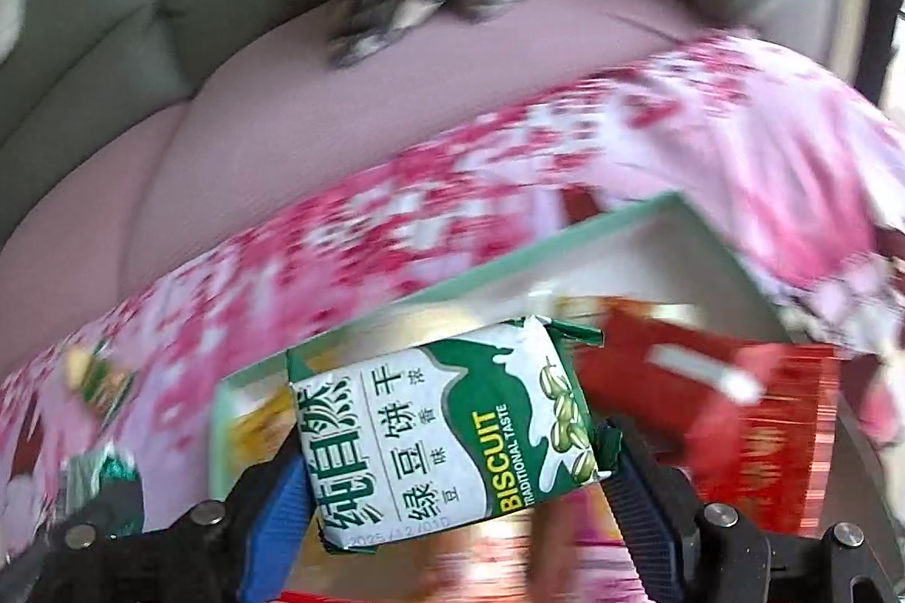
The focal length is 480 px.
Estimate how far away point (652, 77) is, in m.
0.333
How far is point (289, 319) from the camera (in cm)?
31.1
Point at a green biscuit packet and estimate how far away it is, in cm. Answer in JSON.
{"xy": [473, 427], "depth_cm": 9.4}
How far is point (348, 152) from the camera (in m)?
0.405
